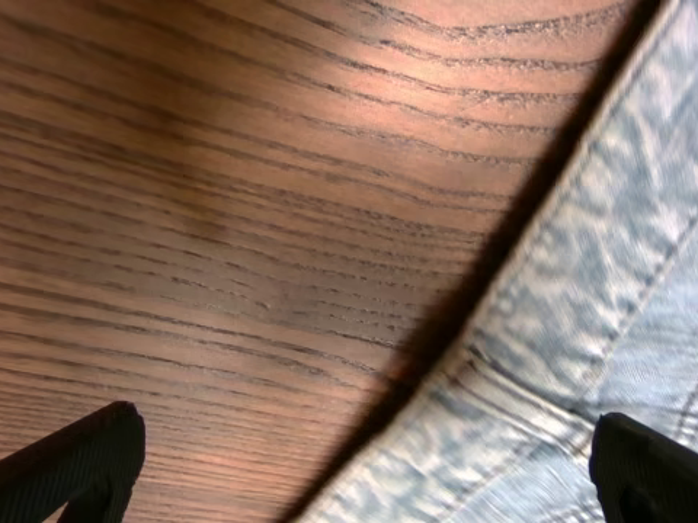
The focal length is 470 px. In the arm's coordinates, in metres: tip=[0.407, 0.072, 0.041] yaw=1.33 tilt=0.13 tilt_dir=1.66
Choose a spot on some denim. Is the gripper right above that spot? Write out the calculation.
Denim: at (655, 314)
Going straight down, the gripper lands at: (348, 310)
Gap right in the picture ≈ 0.101 m
Gap up in the picture ≈ -0.008 m
Picture right, in the arm's axes = (cos(yaw), sin(yaw)) = (cos(1.33), sin(1.33)) = (0.238, 0.971)
Picture up, in the arm's axes = (-sin(yaw), cos(yaw)) = (-0.971, 0.238)
Move = gap right · picture right + gap up · picture up = 0.101 · (0.238, 0.971) + (-0.008) · (-0.971, 0.238) = (0.032, 0.096) m
New position = tip + move = (0.407, 0.072) + (0.032, 0.096) = (0.439, 0.168) m
Distance to move = √(0.032² + 0.096²) = 0.101 m
Lined up (within 0.02 m)? 0.101 ≥ 0.02, so no
